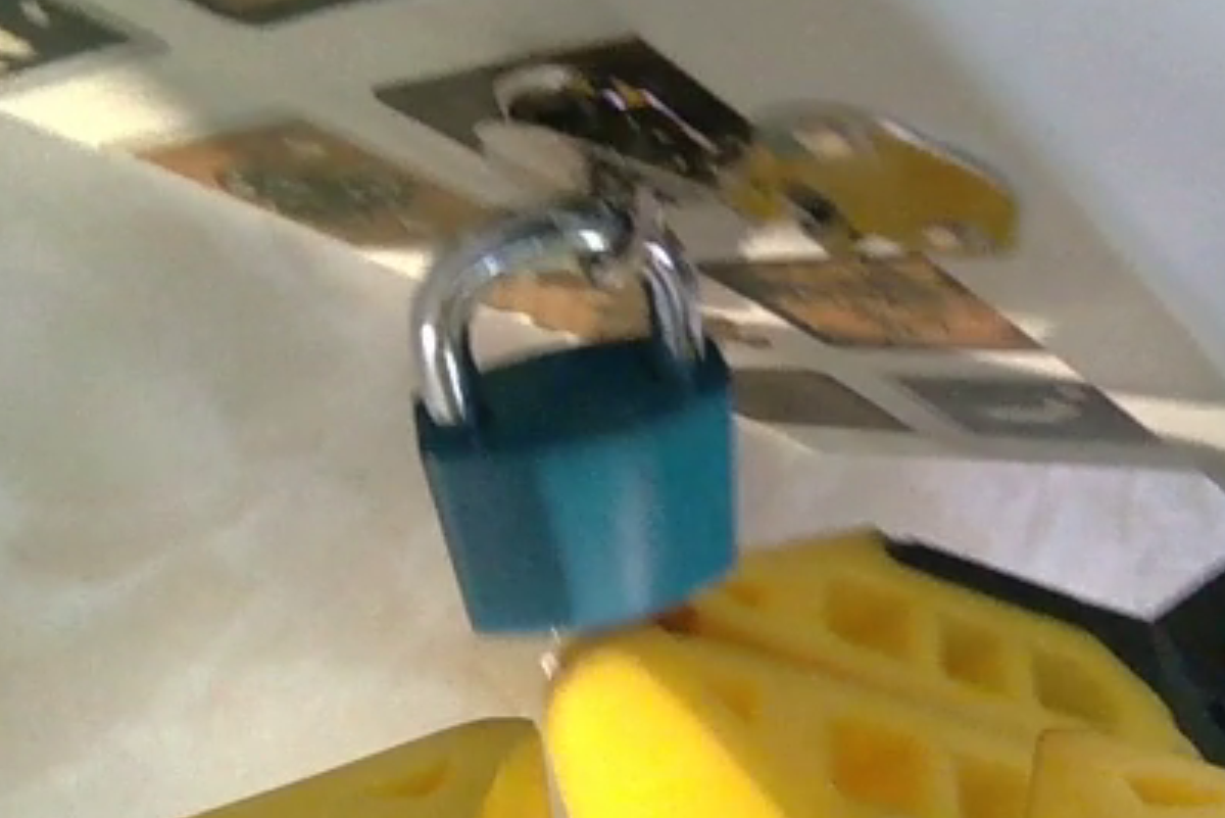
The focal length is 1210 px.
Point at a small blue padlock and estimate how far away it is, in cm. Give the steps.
Location: (577, 467)
Edge pixels: (422, 443), (727, 392)
Size in the image = sqrt((727 - 422)^2 + (443 - 392)^2) = 309 px
Real size ≈ 2.4 cm
Depth = focal length * real size / size in the image = 1210 * 2.4 / 309 = 9.4 cm
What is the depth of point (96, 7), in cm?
7.7
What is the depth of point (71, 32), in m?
0.081
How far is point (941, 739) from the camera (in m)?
0.116
